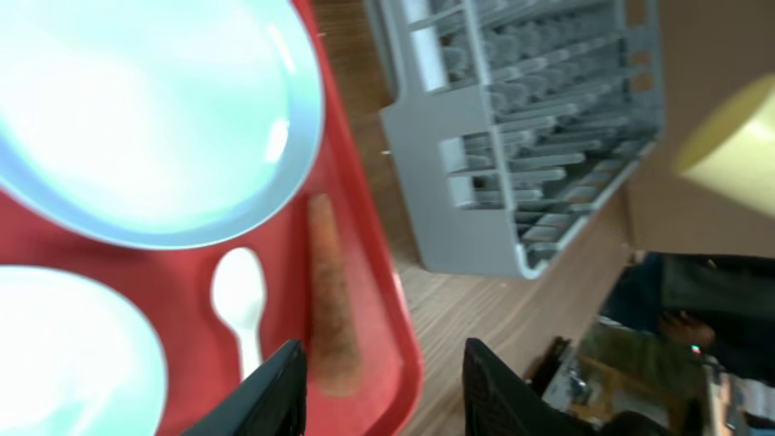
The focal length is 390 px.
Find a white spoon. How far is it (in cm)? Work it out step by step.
Pixel: (237, 296)
Edge pixels: (216, 313), (262, 313)
Apparent size = 262 - 216 = 46 px
Real size ≈ 2.8 cm
Depth = focal length · real size / apparent size = 390 · 2.8 / 46 = 23.7 cm
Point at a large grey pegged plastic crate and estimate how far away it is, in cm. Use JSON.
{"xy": [523, 120], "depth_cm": 43.0}
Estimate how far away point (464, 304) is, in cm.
43.0
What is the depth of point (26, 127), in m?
0.182
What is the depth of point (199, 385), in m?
0.240
